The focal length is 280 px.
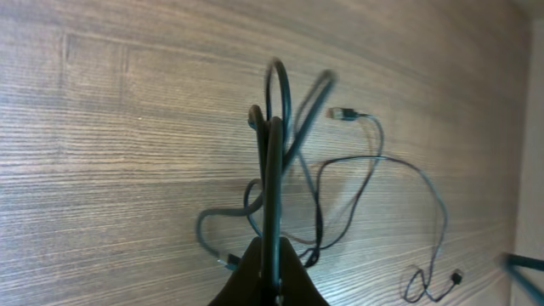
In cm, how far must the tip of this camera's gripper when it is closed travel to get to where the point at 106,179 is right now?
16.1

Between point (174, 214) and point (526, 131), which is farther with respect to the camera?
point (526, 131)

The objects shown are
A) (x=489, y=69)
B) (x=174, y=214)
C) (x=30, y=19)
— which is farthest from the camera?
(x=489, y=69)

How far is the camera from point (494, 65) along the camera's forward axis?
0.58 m

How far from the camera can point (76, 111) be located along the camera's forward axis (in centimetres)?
18.9

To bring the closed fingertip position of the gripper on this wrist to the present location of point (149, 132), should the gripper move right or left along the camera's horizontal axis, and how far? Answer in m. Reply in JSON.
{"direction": "left", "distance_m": 0.096}

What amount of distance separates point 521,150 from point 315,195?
2.316ft

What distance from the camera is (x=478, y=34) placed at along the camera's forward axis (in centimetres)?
52.6

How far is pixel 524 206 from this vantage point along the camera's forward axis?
2.302ft

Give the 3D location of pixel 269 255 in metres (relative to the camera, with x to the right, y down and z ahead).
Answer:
(-0.001, 0.027, 0.073)

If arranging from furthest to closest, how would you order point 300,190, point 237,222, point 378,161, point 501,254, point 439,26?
point 501,254 → point 439,26 → point 378,161 → point 300,190 → point 237,222

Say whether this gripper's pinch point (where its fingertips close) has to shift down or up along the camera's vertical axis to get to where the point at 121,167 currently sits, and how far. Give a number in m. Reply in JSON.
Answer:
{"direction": "up", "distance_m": 0.023}

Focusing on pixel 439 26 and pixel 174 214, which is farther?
pixel 439 26

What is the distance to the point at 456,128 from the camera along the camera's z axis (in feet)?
1.63

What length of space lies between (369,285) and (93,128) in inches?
14.84

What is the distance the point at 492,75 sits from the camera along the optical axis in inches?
22.59

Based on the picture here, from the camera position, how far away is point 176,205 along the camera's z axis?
0.754ft

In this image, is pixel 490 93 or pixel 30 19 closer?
pixel 30 19

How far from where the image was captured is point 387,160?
0.39m

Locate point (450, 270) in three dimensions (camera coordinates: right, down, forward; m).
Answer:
(0.336, 0.221, 0.514)

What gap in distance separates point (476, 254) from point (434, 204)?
226 millimetres

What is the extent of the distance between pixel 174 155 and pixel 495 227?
73.6 cm

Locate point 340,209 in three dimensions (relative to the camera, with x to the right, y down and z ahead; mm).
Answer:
(83, 69, 339)

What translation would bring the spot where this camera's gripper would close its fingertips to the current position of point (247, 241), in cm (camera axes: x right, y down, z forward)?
(-2.3, 5.2, 17.3)

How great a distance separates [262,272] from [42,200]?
0.617ft

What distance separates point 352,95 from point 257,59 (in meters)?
0.14

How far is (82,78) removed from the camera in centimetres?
19.0
